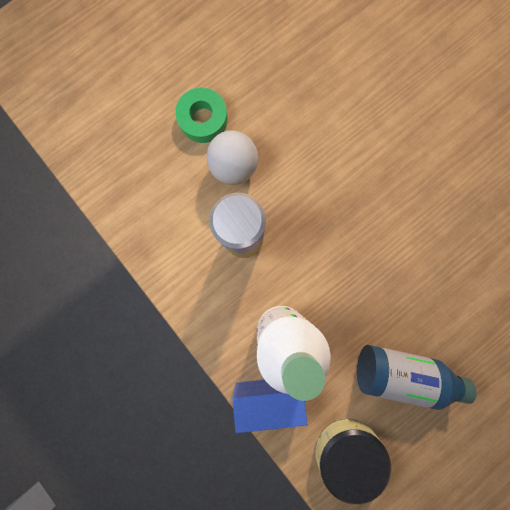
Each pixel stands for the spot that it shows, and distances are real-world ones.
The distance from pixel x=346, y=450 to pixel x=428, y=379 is 5.0 inches.
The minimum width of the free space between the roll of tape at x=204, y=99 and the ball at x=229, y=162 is 0.7 inches.
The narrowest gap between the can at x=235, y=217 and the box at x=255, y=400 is 6.4 inches.
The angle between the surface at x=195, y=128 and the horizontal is 0 deg.
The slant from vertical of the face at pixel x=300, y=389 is 90 deg.
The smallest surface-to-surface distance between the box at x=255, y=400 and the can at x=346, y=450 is 1.6 inches.
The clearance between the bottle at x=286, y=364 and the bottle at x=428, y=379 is 2.9 inches.
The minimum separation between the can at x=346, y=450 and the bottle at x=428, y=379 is 1.7 inches.
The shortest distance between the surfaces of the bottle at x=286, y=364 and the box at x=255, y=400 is 1.1 inches.
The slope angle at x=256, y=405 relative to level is 0 deg.
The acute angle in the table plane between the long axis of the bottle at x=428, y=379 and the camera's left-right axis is 12 deg.
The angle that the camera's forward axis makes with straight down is 5 deg.
